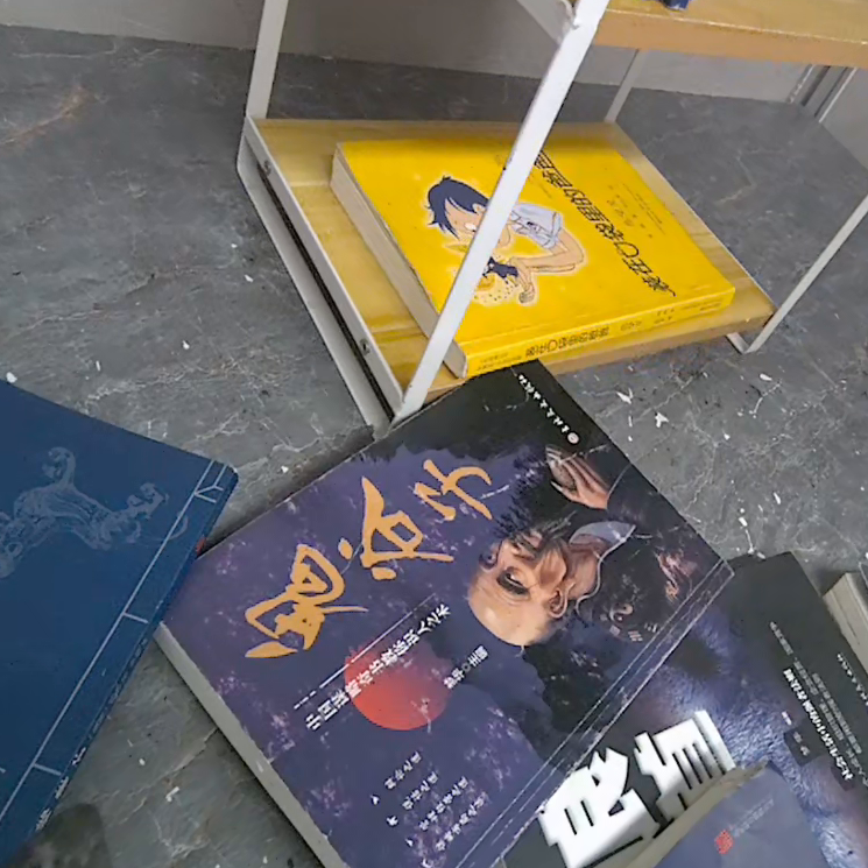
How far away does the dark book at pixel [421, 630] sit from the point where this was shot (m)?
Answer: 0.297 m
How far away does the yellow book at pixel [599, 272] sit from the point where this was shot (m)?
Answer: 0.444 m
Tell me the distance between the yellow book at pixel [599, 272] and the dark book at pixel [421, 630]. [m]
Answer: 0.229 m
is the dark book at pixel [421, 630] thinner than 0.086 m across
Answer: nope
